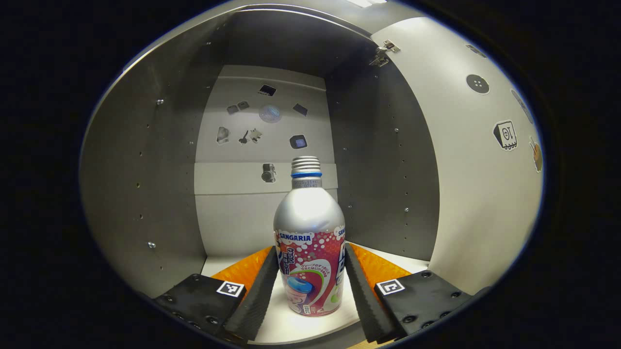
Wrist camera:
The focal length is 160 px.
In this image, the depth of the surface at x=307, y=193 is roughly 11 cm.
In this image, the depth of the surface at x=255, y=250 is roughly 30 cm.
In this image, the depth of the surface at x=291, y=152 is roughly 37 cm.
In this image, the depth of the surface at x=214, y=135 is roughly 30 cm.
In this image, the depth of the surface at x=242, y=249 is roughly 29 cm.
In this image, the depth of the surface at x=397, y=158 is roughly 24 cm.
